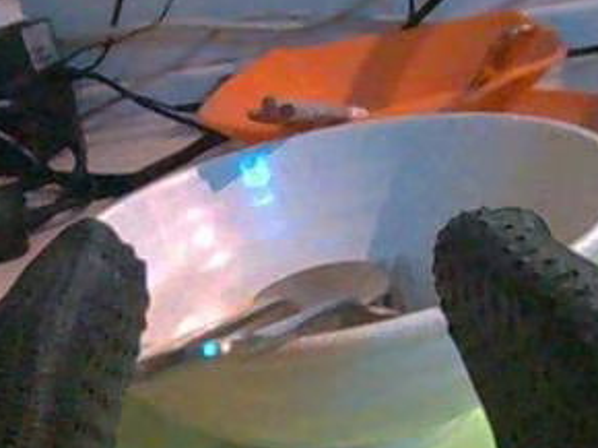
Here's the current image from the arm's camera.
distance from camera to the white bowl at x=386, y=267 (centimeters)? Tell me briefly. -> Somewhere near 28.3 centimetres.
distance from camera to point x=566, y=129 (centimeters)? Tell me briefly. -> Somewhere near 24.7 centimetres.
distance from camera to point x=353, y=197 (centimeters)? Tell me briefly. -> Somewhere near 29.7 centimetres.
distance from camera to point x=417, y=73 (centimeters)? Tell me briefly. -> Somewhere near 51.0 centimetres.
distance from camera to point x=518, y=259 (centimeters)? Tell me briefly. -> Somewhere near 9.2 centimetres.
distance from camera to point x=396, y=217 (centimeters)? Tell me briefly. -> Somewhere near 28.7 centimetres.
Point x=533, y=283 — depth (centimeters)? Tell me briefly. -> 8.6 centimetres, roughly.
